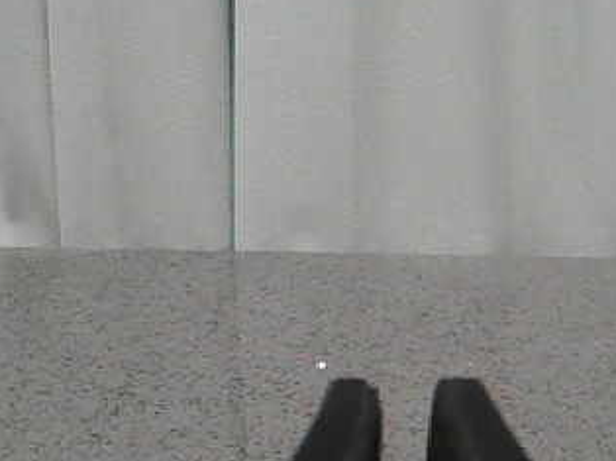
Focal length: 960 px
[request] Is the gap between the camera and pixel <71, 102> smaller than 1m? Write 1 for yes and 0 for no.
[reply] 1
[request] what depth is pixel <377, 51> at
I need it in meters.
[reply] Estimated at 0.623m.
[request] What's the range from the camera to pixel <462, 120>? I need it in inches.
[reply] 24.8in from the camera.
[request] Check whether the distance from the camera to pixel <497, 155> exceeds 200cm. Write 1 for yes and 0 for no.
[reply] 0
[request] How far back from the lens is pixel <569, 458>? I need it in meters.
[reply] Looks like 0.382m.
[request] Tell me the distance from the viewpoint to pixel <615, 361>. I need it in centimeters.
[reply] Depth: 47.3cm.
